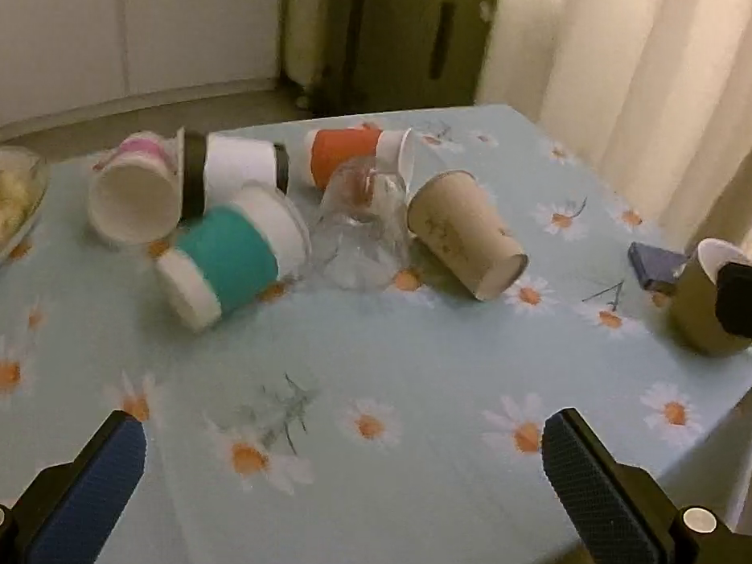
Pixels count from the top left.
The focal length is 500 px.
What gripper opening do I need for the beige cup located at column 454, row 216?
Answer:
57 mm
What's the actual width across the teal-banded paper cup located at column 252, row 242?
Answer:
65 mm
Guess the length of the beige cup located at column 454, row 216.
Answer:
101 mm
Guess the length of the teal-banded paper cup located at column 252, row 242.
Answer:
101 mm
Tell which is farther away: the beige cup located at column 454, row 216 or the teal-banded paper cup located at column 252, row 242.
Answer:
the beige cup
